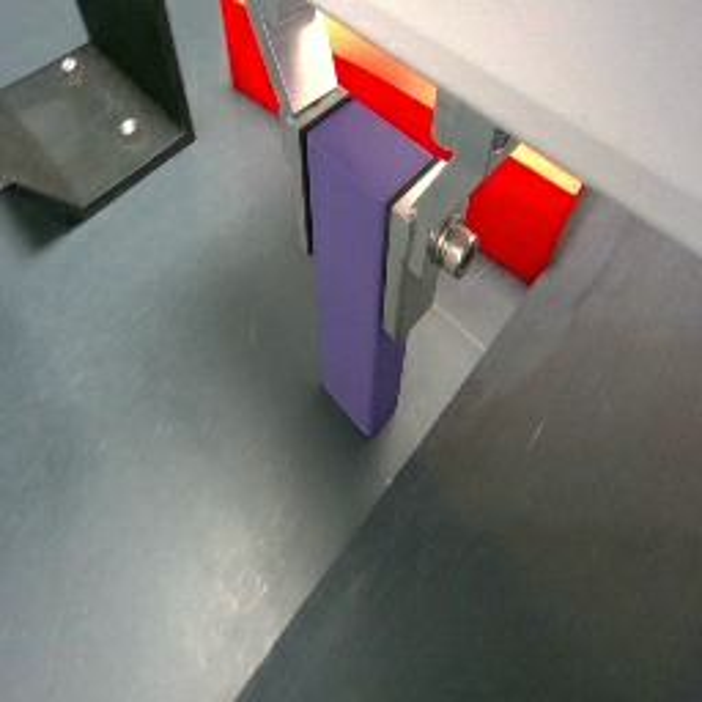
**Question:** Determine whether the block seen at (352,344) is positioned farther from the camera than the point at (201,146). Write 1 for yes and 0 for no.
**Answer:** 0

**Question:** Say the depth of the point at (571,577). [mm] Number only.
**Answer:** 103

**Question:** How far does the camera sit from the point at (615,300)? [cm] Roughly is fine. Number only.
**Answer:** 17

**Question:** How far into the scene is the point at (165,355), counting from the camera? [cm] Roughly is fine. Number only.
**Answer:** 21

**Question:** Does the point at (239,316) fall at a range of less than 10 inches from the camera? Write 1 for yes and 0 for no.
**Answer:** 1

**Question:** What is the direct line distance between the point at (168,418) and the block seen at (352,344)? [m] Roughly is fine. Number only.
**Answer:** 0.09

